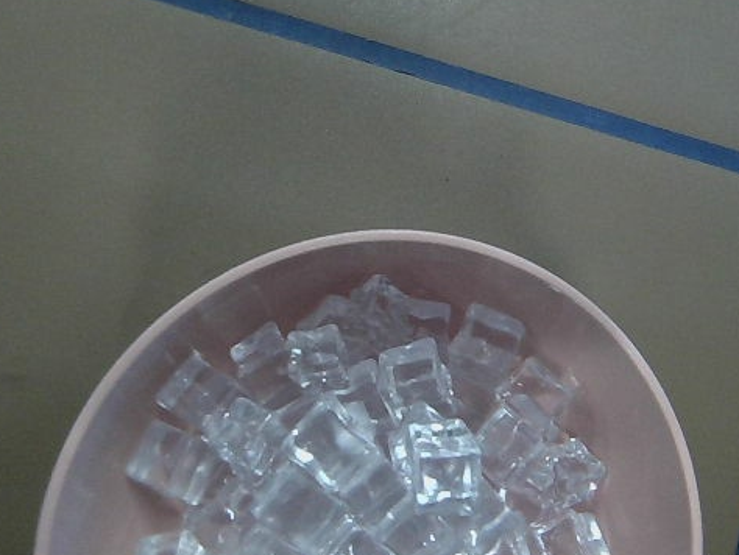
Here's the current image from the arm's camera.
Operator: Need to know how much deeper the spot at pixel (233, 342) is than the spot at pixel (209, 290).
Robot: 53 mm
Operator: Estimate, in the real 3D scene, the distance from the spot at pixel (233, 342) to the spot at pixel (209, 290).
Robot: 56 mm
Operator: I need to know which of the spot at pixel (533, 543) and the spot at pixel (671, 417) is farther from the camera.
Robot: the spot at pixel (533, 543)
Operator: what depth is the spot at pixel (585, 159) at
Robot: 326 mm
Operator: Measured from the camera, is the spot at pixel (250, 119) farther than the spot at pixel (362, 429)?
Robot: yes
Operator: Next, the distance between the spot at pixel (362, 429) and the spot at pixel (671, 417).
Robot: 103 mm
